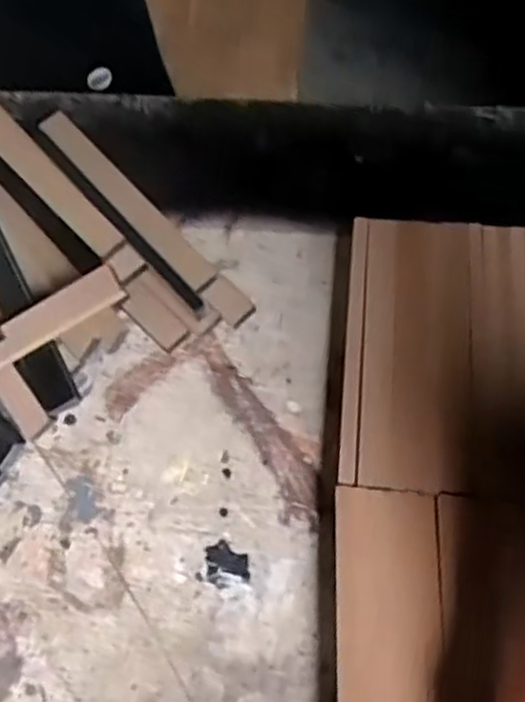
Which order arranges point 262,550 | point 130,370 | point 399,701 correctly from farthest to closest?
1. point 130,370
2. point 262,550
3. point 399,701

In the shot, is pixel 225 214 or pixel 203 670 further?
pixel 225 214

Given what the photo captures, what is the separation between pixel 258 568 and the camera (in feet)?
1.408

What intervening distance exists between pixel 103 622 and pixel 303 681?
116 mm

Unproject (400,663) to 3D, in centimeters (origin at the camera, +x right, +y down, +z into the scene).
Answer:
(7.3, 16.5, 39.4)

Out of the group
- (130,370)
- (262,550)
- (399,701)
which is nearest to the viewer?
(399,701)

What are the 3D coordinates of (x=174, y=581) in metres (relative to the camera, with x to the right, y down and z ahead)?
(-0.050, 0.132, 0.428)

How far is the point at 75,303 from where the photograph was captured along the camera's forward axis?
0.446 metres

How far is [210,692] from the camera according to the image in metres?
0.407

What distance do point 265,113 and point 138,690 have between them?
1.257 feet

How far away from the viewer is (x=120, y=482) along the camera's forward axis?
45.0cm

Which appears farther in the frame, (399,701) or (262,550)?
(262,550)

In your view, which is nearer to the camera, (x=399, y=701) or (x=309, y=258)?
(x=399, y=701)

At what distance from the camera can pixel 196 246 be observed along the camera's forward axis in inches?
19.82

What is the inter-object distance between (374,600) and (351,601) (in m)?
0.013

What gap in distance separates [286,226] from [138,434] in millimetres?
171

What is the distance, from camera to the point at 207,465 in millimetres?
452

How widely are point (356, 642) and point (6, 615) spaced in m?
0.197

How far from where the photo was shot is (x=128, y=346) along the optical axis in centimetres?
47.9

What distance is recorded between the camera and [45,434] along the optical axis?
461 millimetres

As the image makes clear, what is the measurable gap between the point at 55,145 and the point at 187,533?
0.273m

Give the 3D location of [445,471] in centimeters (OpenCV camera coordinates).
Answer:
(10.5, 6.9, 42.3)

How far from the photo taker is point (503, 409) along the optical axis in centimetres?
44.1
